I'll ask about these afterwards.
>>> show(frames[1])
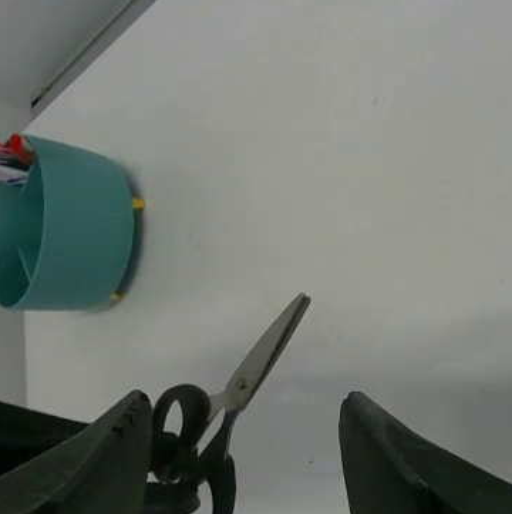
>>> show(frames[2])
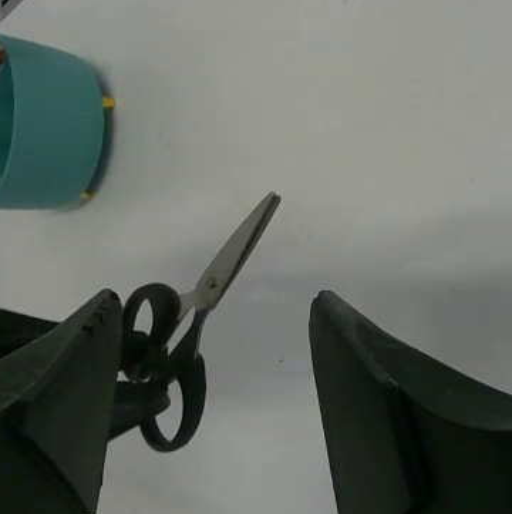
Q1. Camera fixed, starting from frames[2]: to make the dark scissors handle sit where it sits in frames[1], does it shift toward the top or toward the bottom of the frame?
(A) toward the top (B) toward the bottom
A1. (B)

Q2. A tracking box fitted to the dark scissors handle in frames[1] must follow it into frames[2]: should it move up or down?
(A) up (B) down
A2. (A)

